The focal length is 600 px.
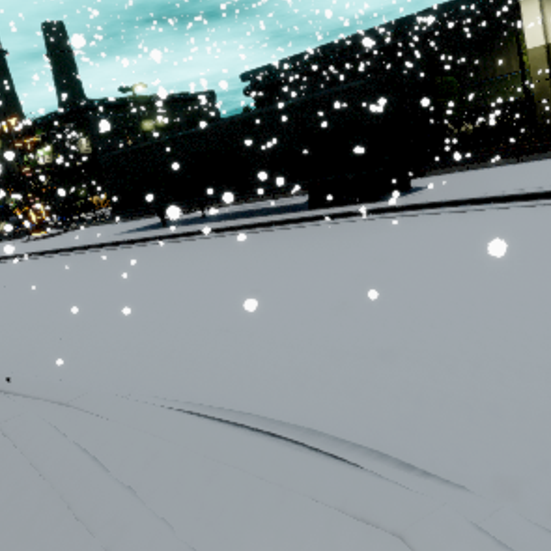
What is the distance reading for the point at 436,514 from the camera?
3.02m

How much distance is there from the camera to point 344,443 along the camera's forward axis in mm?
4386

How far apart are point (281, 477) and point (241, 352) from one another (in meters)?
3.69

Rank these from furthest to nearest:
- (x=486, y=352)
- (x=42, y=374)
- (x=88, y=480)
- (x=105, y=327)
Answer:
1. (x=105, y=327)
2. (x=42, y=374)
3. (x=486, y=352)
4. (x=88, y=480)

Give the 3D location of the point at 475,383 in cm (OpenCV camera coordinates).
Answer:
(169, 90, 500)

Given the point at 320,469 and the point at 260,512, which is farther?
the point at 320,469

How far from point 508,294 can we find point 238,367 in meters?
3.39

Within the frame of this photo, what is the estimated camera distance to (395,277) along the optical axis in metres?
9.36

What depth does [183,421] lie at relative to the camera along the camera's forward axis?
16.0 ft

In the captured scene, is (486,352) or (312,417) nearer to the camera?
(312,417)

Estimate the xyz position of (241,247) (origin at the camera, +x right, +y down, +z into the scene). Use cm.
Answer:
(-90, -82, 1671)

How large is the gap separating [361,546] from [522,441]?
1.64 m

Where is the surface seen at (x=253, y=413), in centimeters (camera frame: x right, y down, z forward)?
(-19, 123, 549)

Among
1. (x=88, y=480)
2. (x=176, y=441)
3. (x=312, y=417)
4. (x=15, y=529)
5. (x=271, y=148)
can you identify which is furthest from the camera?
(x=271, y=148)

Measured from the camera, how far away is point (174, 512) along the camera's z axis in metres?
3.68

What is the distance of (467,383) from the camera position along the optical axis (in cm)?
504

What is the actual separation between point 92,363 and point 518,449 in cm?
608

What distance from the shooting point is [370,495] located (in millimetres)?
3319

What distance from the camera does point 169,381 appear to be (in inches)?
273

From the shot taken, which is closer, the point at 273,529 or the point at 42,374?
the point at 273,529

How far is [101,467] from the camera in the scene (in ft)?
14.7

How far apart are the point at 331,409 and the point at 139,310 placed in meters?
6.79

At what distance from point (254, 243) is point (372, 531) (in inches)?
553
